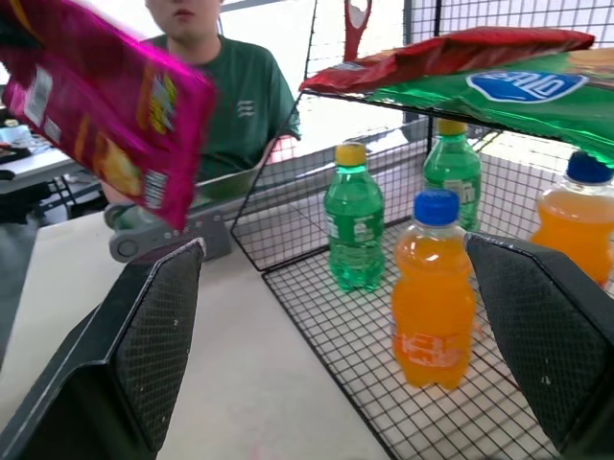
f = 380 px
The point at 559,317 is at a depth of 6.6 centimeters.
Depth-wise, of the point at 211,205 and the point at 375,224, the nearer is the point at 375,224.
A straight line from the point at 161,331 to the point at 211,205 would be 45.0 centimeters long.
Along the camera's viewing axis, the point at 359,203 is 36.2 centimeters out.
